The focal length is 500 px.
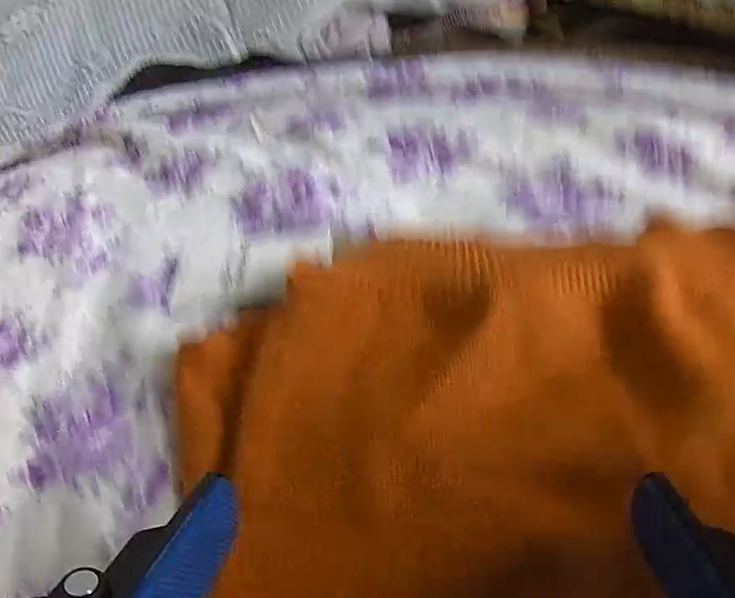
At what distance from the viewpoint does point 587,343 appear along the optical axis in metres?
0.17

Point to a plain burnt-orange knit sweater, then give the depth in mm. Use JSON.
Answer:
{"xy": [482, 459], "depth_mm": 145}

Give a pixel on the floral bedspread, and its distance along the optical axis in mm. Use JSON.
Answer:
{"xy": [56, 312], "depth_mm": 241}

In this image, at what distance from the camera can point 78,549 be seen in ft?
0.48

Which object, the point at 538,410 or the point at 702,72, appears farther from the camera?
the point at 702,72

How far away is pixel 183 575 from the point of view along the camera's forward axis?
3.34 inches

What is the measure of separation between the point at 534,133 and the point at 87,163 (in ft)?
1.08

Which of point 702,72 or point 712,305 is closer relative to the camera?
point 712,305

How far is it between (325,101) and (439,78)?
8.3 centimetres

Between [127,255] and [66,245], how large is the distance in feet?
0.16

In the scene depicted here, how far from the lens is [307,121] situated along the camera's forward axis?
33.2 centimetres

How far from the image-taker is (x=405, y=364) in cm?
17.8

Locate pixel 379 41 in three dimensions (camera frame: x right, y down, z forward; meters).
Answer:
(0.005, -0.271, 0.481)

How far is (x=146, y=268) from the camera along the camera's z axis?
0.27 m

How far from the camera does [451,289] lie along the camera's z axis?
0.655 feet

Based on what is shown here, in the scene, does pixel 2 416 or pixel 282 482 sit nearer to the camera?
pixel 282 482

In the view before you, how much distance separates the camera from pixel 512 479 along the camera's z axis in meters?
0.14

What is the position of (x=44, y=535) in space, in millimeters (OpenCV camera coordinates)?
(-129, 86, 149)

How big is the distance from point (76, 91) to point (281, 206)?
1.155ft
